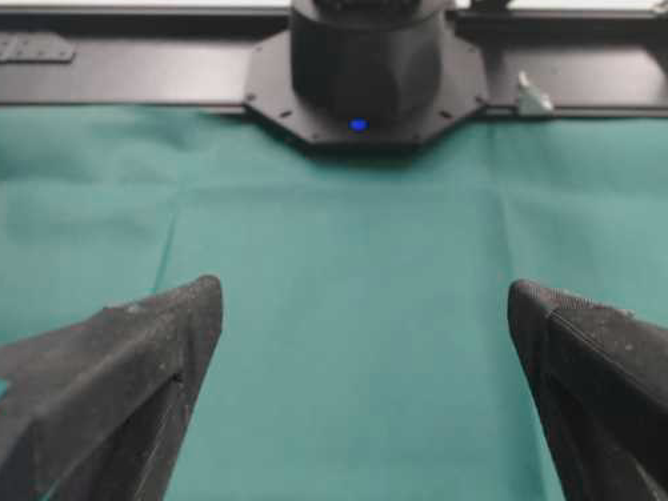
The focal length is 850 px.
Tell me how far into the scene the spot at <216, 35> sits, measured from the camera. [centimetres] Roughly is fine. Answer in a sentence.
The range from the camera to the spot at <216, 35> is 80 cm.
How much farther from the camera is the spot at <455, 131> than the spot at <116, 271>? [centimetres] Roughly is fine. Answer in a sentence.
With the spot at <116, 271> set to zero depth, the spot at <455, 131> sits at 10 cm.
If I'm looking through this camera, how far away is the spot at <563, 344>? [centimetres] Roughly is fine. Answer in a sentence.
Looking through the camera, the spot at <563, 344> is about 13 cm away.
